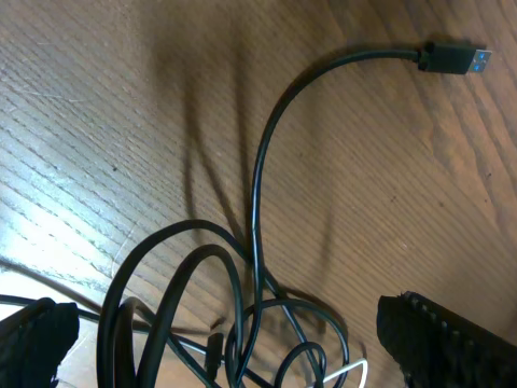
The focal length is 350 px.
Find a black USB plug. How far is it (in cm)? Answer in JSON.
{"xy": [445, 58], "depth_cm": 19.0}
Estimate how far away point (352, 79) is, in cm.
18.6
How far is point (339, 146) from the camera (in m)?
0.20
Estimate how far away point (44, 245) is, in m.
0.18
